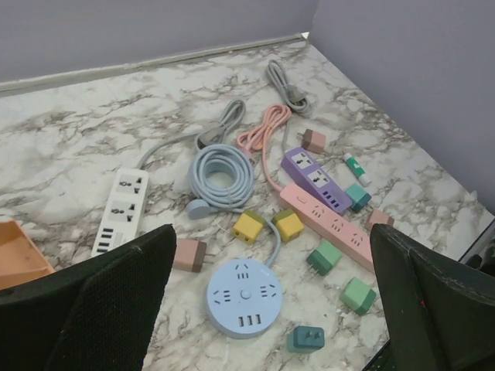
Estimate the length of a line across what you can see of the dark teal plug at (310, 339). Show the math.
Physical span ≈ 5.1 cm
Edge pixels: (287, 339), (324, 339)
Span in the image = 324 - 287 = 37 px
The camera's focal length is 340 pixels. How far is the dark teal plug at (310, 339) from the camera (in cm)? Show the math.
Distance from the camera = focal length * physical span / span in the image = 340 * 5.1 / 37 = 46.9 cm
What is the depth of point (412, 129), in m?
0.910
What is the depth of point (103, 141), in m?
0.579
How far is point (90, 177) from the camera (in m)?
0.532
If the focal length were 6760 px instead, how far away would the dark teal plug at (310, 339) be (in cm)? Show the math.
Distance from the camera = focal length * physical span / span in the image = 6760 * 5.1 / 37 = 931.8 cm
